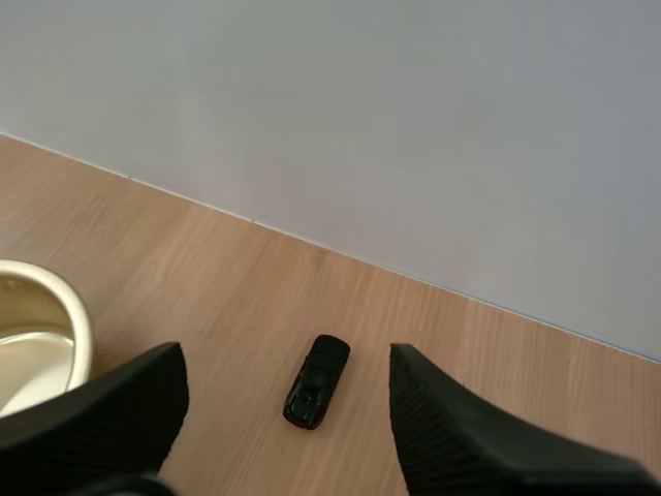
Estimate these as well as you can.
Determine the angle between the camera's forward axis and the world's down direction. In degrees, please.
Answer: about 36 deg
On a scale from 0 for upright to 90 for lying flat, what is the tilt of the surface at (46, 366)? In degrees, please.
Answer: about 85 deg
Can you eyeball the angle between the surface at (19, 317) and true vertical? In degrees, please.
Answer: about 4 deg
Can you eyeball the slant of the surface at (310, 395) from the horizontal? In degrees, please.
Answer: about 7 deg
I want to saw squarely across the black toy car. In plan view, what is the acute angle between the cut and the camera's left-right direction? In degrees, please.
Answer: about 22 deg
